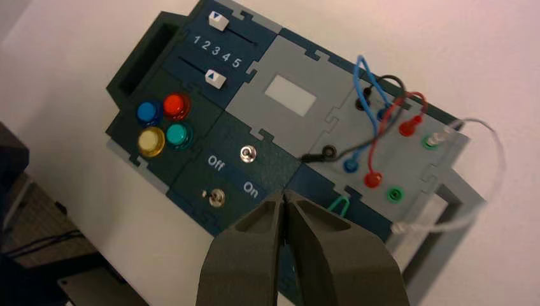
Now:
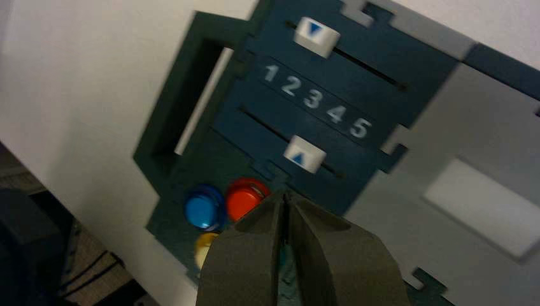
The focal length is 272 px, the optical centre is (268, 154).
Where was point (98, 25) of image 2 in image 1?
[89, 32]
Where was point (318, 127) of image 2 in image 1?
[217, 64]
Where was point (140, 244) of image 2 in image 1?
[86, 189]
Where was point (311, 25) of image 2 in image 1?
[215, 14]
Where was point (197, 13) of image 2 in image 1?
[162, 12]
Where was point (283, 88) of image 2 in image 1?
[202, 46]
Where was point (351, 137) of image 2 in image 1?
[232, 67]
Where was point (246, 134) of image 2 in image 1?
[180, 69]
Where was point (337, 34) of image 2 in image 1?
[227, 20]
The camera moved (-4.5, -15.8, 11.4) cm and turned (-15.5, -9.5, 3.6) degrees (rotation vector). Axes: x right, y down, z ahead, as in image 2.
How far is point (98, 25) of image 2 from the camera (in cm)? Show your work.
Match in image 1: (89, 32)
Lens distortion: small
With the camera's turn undone = (89, 32) rotated by (15.5, 9.5, -3.6) degrees = (115, -40)
Shift in y = -40 - 25 = -65 px
Pixels from centre = -40 - 154 = -194 px
Depth = (focal length × move down - pixels from centre × move ahead) / shift = (272 × (-15.8) - (-194) × 11.4) / (-65) = (-4297.6 - (-2211.6)) / (-65) = -2086 / (-65) = 32.1 cm
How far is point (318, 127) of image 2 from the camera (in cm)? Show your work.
Match in image 1: (217, 64)
Lens distortion: small
With the camera's turn undone = (217, 64) rotated by (15.5, 9.5, -3.6) degrees = (250, -23)
Shift in y = -23 - 127 = -150 px
Pixels from centre = -23 - 154 = -177 px
Depth = (focal length × move down - pixels from centre × move ahead) / shift = (272 × (-15.8) - (-177) × 11.4) / (-150) = (-4297.6 - (-2017.8)) / (-150) = -2279.8 / (-150) = 15.2 cm
